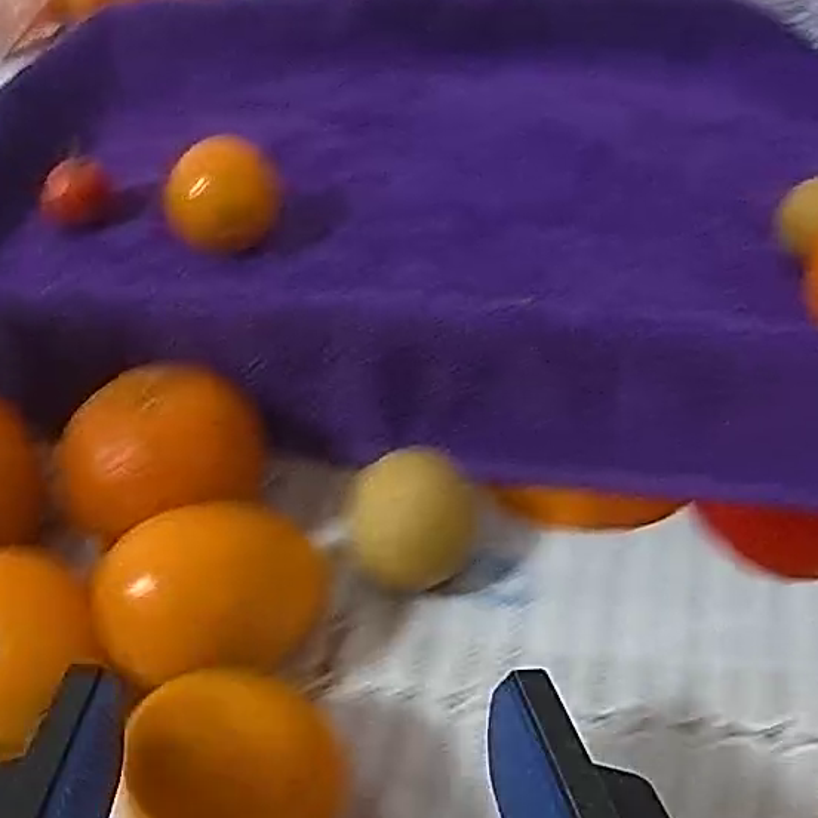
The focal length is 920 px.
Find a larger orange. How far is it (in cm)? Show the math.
Location: (165, 434)
Opposite edges: (56, 474), (257, 415)
Size in the image = √((257 − 56)² + (474 − 415)²) = 209 px
Actual size ≈ 4.1 cm
Depth = focal length × actual size / size in the image = 920 × 4.1 / 209 = 18.0 cm
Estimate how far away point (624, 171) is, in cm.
24.8
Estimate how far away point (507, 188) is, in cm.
25.0
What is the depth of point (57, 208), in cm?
27.1
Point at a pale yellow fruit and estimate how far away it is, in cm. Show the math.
Location: (412, 501)
Opposite edges: (412, 448), (412, 592)
Size in the image = 592 − 448 = 144 px
Actual size ≈ 2.6 cm
Depth = focal length × actual size / size in the image = 920 × 2.6 / 144 = 16.6 cm
